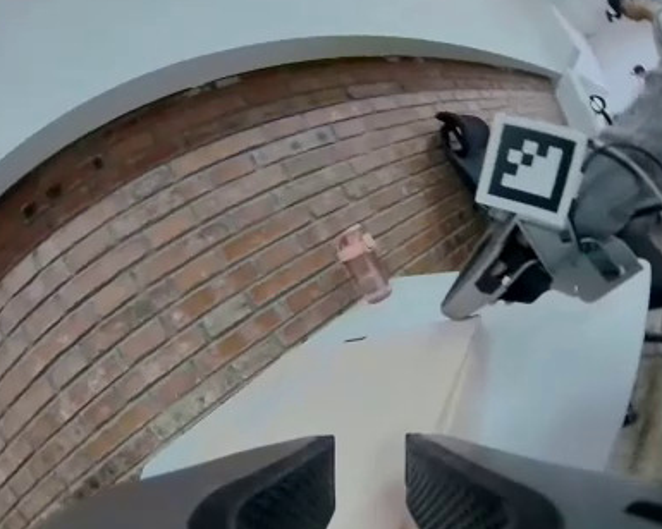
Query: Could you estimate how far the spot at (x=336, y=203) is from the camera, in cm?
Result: It's 70.5 centimetres away.
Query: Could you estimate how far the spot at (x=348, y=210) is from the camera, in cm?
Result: It's 71.6 centimetres away.
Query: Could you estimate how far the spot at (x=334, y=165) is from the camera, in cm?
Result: It's 71.5 centimetres away.
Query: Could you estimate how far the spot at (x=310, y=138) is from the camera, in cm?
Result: It's 69.6 centimetres away.
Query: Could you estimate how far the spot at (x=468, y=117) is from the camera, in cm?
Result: It's 79.7 centimetres away.
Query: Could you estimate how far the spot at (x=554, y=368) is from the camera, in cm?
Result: It's 20.0 centimetres away.
